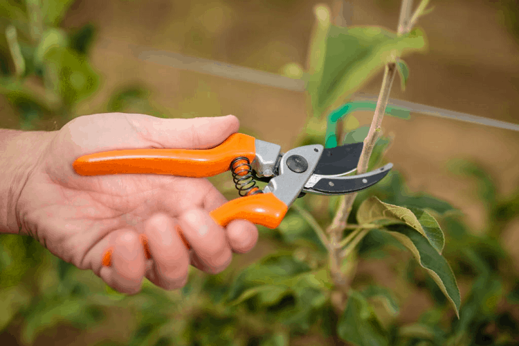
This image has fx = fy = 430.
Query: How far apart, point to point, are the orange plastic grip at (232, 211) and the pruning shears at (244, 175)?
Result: Approx. 0.030 m
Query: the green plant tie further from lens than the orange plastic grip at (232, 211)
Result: Yes
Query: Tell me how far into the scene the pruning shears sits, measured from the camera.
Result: Approx. 0.284 m
